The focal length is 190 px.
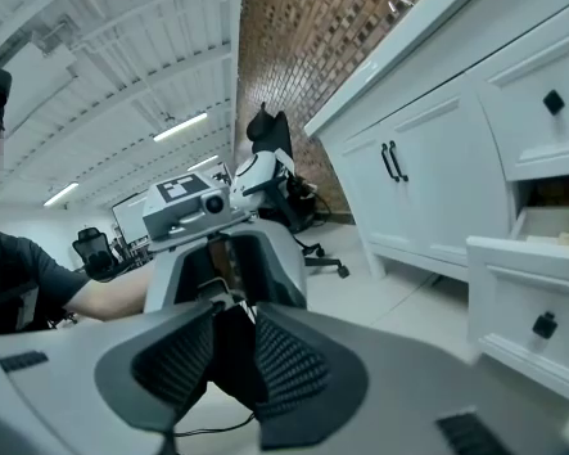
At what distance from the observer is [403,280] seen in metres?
0.82

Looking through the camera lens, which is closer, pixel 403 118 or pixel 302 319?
pixel 302 319

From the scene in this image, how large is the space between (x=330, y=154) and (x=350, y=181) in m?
0.14

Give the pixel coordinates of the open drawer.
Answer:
[564, 242]

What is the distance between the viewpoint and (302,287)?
10.5cm

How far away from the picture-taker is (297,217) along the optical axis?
955 millimetres

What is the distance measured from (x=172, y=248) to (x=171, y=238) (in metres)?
0.02

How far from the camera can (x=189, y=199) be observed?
6.60 inches

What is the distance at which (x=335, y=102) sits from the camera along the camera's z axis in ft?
1.82

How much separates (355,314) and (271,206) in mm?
604

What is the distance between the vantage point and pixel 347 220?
1753mm

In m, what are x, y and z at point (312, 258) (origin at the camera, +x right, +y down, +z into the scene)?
(0.164, 0.181, 1.144)

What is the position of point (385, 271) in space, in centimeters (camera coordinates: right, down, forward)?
(48.9, 21.5, 92.6)

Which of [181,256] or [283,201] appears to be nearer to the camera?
[181,256]

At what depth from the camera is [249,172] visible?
3.168 feet

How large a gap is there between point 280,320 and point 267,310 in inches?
0.53

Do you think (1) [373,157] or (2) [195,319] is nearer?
(2) [195,319]

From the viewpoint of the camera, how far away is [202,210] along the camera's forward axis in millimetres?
177
